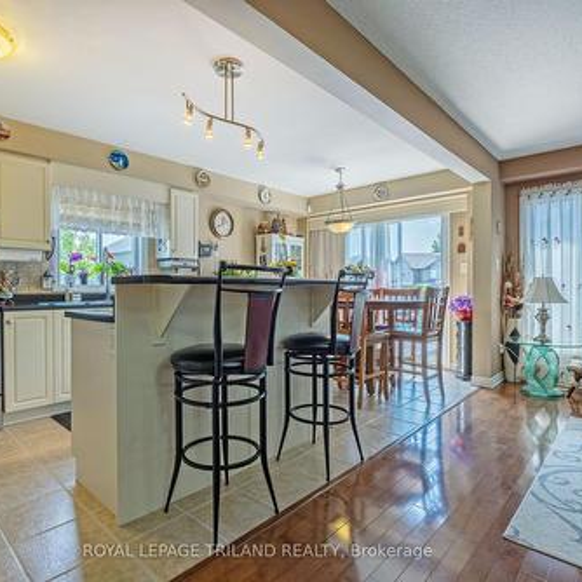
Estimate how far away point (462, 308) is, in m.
4.520
